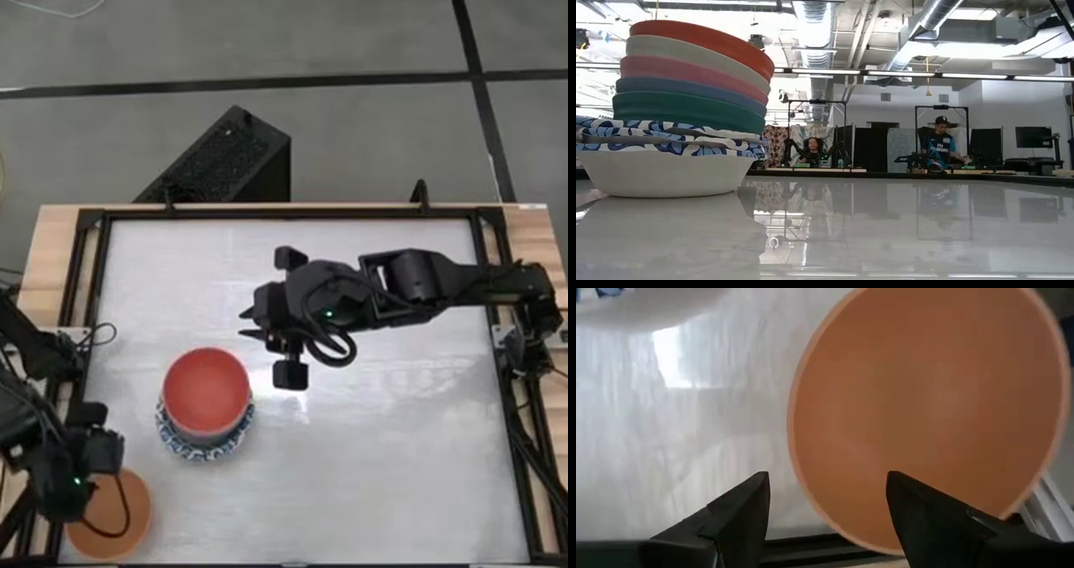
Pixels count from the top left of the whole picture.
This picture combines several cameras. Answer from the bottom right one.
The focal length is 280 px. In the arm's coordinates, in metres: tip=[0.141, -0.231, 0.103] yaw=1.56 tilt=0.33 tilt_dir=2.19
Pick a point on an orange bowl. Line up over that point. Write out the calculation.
Orange bowl: pixel (929, 409)
Spot straight below the gripper: (780, 442)
Error right in the picture ~ 0.102 m
Error up in the picture ~ 0.025 m
Picture right, in the arm's axes = (cos(yaw), sin(yaw)) = (cos(1.56), sin(1.56)) = (0.011, 1.000)
Picture up, in the arm's axes = (-sin(yaw), cos(yaw)) = (-1.000, 0.011)
Move = error right * picture right + error up * picture up = 0.102 * (0.011, 1.000) + 0.025 * (-1.000, 0.011) = (-0.024, 0.102) m
Target = tip + move = (0.141, -0.231) + (-0.024, 0.102) = (0.117, -0.129) m
Length of the move = sqrt((-0.024)**2 + 0.102**2) = 0.105 m
Lined up before the move (within 0.02 m)? 0.105 >= 0.02, so no
